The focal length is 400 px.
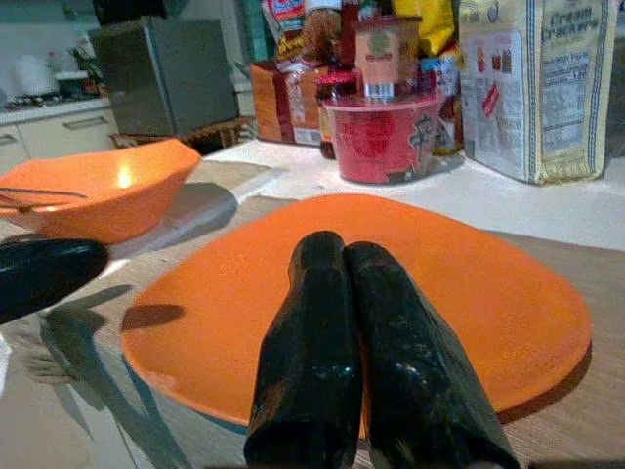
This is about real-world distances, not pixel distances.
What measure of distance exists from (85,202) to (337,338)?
0.273m

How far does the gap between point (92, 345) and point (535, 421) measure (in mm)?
226

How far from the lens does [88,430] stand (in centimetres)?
41.8

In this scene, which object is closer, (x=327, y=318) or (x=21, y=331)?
(x=327, y=318)

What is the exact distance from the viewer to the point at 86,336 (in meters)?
0.230

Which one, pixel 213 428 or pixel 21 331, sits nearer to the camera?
pixel 213 428

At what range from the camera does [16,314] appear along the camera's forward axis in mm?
160

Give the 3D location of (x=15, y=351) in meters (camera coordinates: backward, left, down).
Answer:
(-0.298, 0.227, 0.093)

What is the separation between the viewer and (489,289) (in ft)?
0.699

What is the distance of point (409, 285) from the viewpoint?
0.072 m

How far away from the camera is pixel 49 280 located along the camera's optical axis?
0.165m

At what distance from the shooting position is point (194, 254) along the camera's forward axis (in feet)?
0.925

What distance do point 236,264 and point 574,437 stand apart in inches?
7.96

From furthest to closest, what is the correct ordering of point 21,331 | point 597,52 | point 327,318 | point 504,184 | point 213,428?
point 504,184 → point 597,52 → point 21,331 → point 213,428 → point 327,318

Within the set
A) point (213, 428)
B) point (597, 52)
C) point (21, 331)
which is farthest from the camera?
point (597, 52)

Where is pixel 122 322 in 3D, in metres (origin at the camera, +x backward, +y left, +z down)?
(-0.204, 0.099, 0.049)

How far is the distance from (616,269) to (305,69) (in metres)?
0.463

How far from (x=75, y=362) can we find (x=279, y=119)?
462mm

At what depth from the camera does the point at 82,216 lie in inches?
11.27

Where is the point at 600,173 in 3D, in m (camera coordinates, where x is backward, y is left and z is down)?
(-0.370, -0.272, -0.053)

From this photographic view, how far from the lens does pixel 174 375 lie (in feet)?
0.569

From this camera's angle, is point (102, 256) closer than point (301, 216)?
Yes

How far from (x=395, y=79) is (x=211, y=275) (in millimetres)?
279
